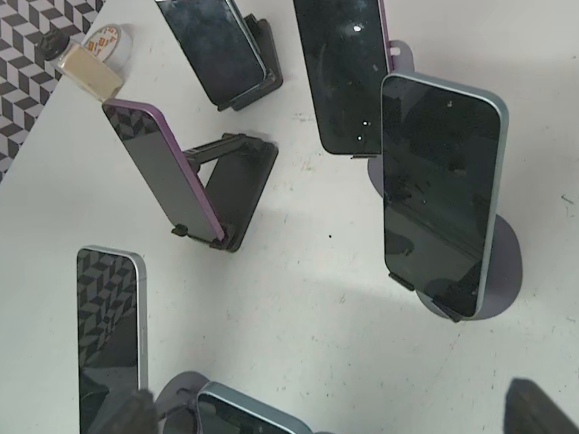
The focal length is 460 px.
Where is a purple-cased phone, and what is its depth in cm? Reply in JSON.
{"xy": [138, 122], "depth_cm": 36.9}
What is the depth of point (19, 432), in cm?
46.3
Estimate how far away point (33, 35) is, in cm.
78.2
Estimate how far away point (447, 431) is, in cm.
30.9
